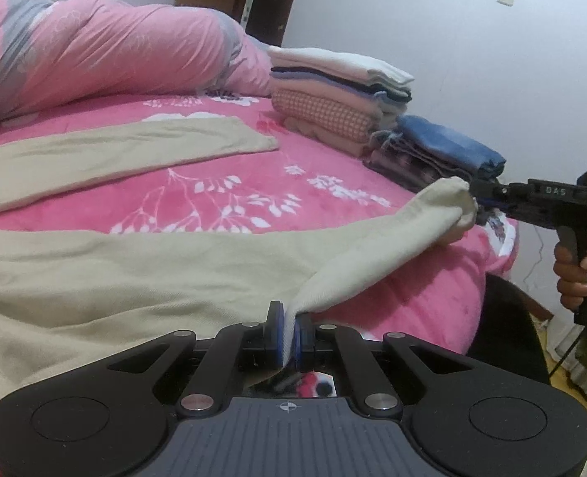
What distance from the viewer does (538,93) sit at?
100.8 cm

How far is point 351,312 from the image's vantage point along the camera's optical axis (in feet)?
0.71

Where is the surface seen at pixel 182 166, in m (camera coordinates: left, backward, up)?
(0.148, -0.393, 0.096)

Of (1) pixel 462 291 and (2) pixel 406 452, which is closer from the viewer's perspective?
(2) pixel 406 452

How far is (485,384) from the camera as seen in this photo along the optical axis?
0.06 meters

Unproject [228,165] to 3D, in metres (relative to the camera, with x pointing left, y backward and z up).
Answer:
(0.092, -0.427, 0.103)

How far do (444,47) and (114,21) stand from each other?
1.52m

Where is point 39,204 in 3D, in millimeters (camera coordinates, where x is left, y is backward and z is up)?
(263, -243, 36)

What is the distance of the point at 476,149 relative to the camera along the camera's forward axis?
0.52 metres

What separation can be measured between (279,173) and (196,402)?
0.41m

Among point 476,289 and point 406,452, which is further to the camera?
point 476,289

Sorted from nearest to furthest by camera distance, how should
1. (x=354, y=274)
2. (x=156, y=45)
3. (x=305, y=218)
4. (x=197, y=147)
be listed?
(x=354, y=274), (x=305, y=218), (x=197, y=147), (x=156, y=45)

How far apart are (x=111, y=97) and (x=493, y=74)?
1582 millimetres

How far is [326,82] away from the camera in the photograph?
0.63m

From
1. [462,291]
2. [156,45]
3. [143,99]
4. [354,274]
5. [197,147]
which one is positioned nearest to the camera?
[354,274]

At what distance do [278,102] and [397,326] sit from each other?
683 millimetres

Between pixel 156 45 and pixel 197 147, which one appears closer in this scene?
pixel 197 147

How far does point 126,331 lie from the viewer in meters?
0.14

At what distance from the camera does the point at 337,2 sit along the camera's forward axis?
158.5cm

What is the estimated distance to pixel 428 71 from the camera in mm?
1377

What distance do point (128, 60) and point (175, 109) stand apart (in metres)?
0.17

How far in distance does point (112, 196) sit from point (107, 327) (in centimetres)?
19.6

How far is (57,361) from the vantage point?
12.0 centimetres
